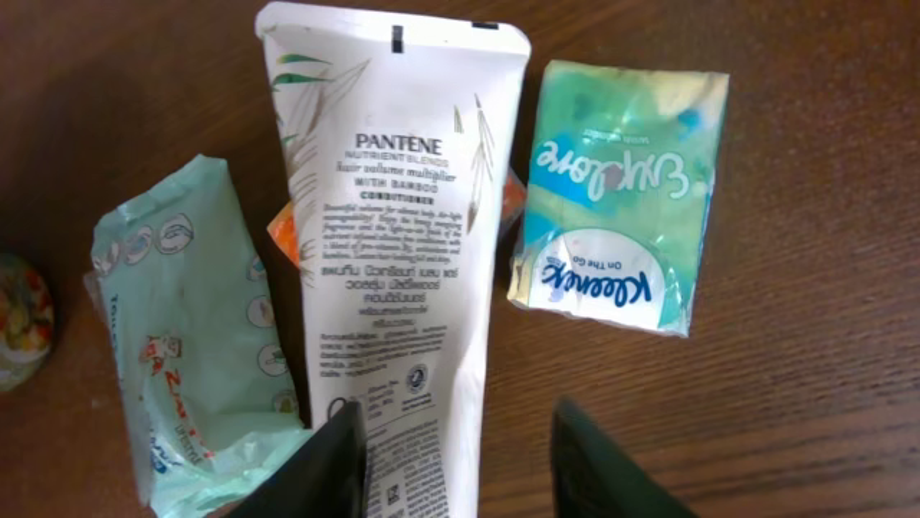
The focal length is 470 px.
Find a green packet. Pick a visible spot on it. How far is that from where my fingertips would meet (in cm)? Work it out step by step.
Where the fingertips would meet: at (456, 425), depth ≈ 9.5 cm
Green packet: at (209, 400), depth ≈ 15.7 cm
Ahead = object depth - fingertip depth = 15.7 - 9.5 = 6.2 cm
Right of the fingertips ≈ -8.5 cm
Down from the fingertips ≈ 1.4 cm
Distance = √(ahead² + right² + down²) = √(6.2² + (-8.5)² + 1.4²) = 10.6 cm
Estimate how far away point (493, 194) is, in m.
0.13
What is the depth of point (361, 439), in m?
0.09
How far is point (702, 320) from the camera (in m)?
0.15
